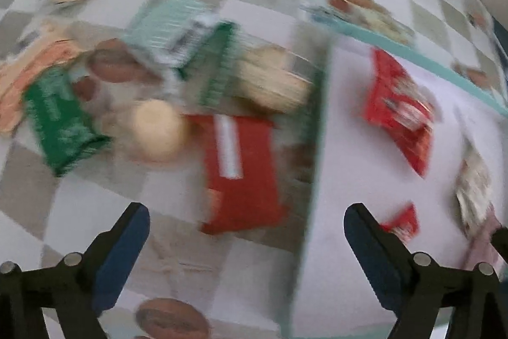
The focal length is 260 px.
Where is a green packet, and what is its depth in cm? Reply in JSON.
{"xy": [67, 135], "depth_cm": 13.9}
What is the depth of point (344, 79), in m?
0.197
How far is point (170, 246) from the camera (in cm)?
15.4
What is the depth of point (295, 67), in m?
0.173
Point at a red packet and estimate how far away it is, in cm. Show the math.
Location: (238, 144)
Edge pixels: (232, 116), (243, 229)
Span in pixels = √((243 - 232)² + (229 - 116)²) = 114 px
Physical span ≈ 6.6 cm
Depth = focal length × physical span / span in pixels = 260 × 6.6 / 114 = 15.1 cm
